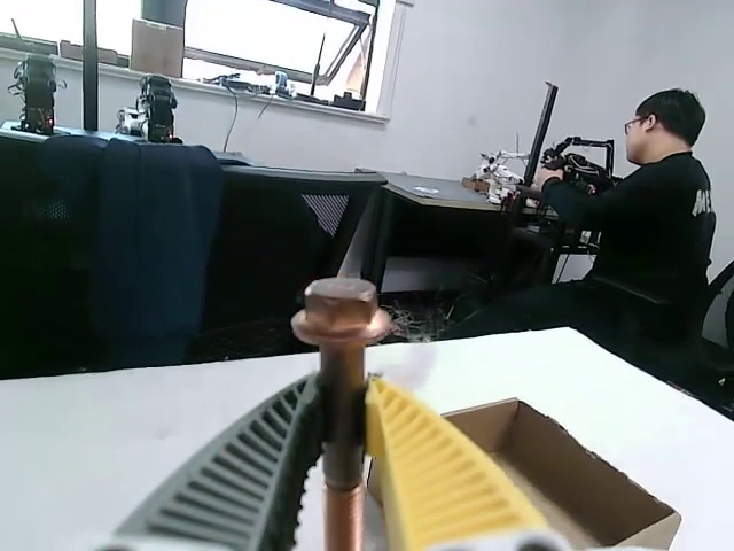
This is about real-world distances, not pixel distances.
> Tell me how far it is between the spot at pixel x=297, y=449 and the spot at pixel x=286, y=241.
About 599 millimetres
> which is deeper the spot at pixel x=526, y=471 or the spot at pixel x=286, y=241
The spot at pixel x=286, y=241
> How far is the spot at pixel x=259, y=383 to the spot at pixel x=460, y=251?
About 2190 millimetres
